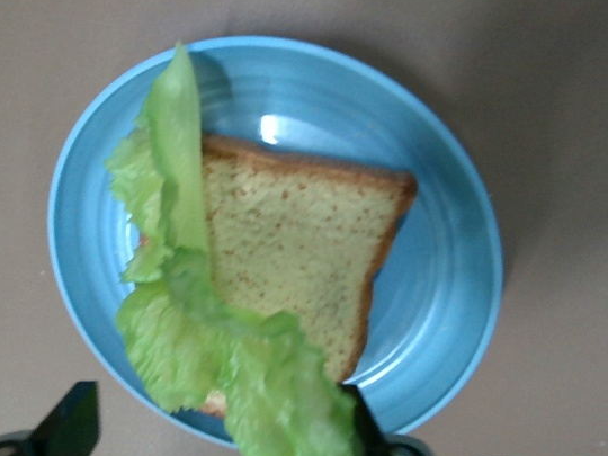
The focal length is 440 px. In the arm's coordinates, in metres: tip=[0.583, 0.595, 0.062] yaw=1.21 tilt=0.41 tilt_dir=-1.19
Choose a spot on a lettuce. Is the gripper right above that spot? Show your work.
Lettuce: pixel (194, 346)
Where the gripper would land: (221, 396)
Gap right in the image ≈ -0.013 m
Gap up in the image ≈ 0.017 m
Image right, in the arm's axes = (cos(yaw), sin(yaw)) = (cos(1.21), sin(1.21)) = (0.353, 0.936)
Image up, in the arm's axes = (-sin(yaw), cos(yaw)) = (-0.936, 0.353)
Move = gap right × image right + gap up × image up = -0.013 × (0.353, 0.936) + 0.017 × (-0.936, 0.353) = (-0.021, -0.006) m
New position = tip + move = (0.583, 0.595) + (-0.021, -0.006) = (0.562, 0.589) m
Distance to move = √((-0.021)² + (-0.006)²) = 0.022 m
Lined up (within 0.02 m)? 0.022 ≥ 0.02, so no
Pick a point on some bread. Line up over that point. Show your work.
Bread: pixel (304, 225)
Where the gripper would land: (221, 396)
Gap right in the image ≈ 0.021 m
Gap up in the image ≈ 0.055 m
Image right, in the arm's axes = (cos(yaw), sin(yaw)) = (cos(1.21), sin(1.21)) = (0.353, 0.936)
Image up, in the arm's axes = (-sin(yaw), cos(yaw)) = (-0.936, 0.353)
Move = gap right × image right + gap up × image up = 0.021 × (0.353, 0.936) + 0.055 × (-0.936, 0.353) = (-0.044, 0.039) m
New position = tip + move = (0.583, 0.595) + (-0.044, 0.039) = (0.539, 0.634) m
Distance to move = √((-0.044)² + 0.039²) = 0.059 m
Lined up before moving (within 0.02 m)? 0.059 ≥ 0.02, so no
